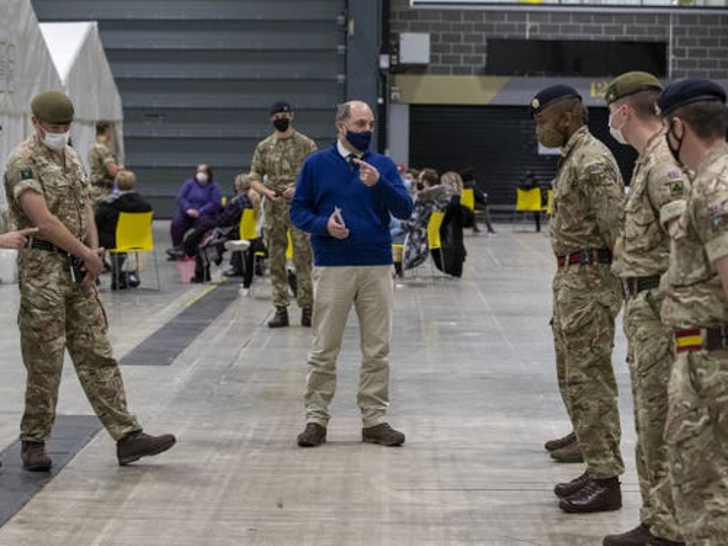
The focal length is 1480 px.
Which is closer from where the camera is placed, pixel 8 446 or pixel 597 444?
pixel 597 444

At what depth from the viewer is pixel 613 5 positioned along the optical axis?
113 feet

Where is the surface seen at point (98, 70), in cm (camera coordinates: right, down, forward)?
(-419, -319, 2321)

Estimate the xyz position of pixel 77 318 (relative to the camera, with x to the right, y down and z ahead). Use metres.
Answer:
(-1.38, 0.22, 7.09)

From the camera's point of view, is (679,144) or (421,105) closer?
(679,144)

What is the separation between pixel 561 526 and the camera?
6210mm

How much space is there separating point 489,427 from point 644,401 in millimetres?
3106

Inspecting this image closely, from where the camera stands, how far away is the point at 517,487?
273 inches

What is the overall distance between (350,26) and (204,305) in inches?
514

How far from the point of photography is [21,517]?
627 centimetres

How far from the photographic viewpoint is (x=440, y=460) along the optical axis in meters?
7.54

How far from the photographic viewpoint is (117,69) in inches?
1136

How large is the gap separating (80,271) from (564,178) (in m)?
2.33

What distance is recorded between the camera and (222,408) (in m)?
9.06

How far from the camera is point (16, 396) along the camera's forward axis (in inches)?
369

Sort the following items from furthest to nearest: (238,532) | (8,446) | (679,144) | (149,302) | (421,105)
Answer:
(421,105)
(149,302)
(8,446)
(238,532)
(679,144)

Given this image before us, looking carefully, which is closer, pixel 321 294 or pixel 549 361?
pixel 321 294

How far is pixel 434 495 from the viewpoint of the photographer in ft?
22.2

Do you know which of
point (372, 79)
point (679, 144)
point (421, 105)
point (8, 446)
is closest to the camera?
point (679, 144)

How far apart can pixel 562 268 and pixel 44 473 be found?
2.68 metres

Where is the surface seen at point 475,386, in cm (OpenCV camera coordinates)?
(76, 77, 1004)

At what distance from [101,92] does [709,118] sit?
19776mm

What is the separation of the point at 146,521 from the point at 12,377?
13.7ft
